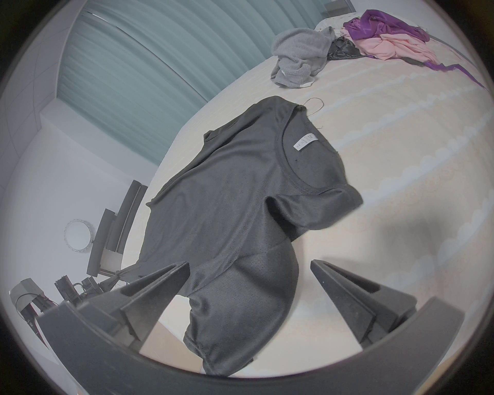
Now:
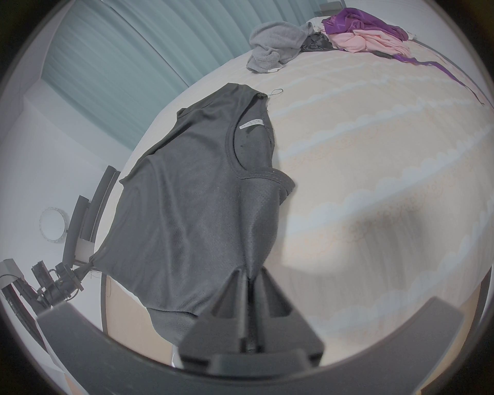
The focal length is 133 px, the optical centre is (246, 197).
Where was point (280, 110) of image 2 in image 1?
[335, 143]
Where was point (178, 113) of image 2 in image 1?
[206, 135]
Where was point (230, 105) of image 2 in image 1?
[268, 130]
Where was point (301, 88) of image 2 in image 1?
[350, 112]
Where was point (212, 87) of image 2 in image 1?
[236, 102]
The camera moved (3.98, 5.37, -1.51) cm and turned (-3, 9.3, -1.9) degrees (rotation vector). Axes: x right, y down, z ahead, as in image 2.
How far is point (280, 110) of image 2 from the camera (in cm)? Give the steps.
Same point in image 1: (335, 143)
Lens distortion: too large to triangulate
Depth by eye ≈ 16.8 cm
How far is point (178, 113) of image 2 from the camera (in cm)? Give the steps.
Same point in image 1: (206, 135)
Lens distortion: too large to triangulate
Depth by eye ≈ 31.4 cm
